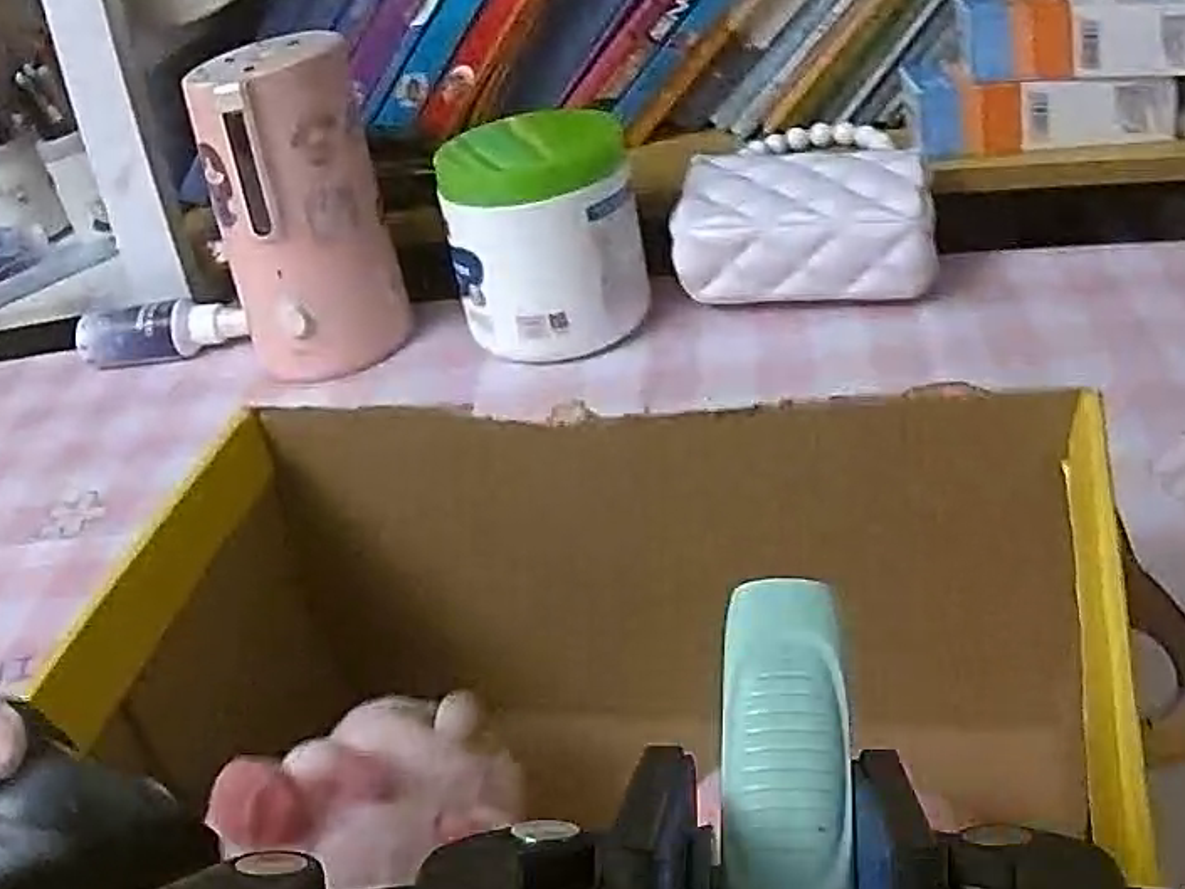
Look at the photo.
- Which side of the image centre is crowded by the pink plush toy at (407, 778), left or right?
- left
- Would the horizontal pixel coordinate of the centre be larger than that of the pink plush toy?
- yes
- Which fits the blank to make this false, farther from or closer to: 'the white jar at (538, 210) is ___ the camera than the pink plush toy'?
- closer to
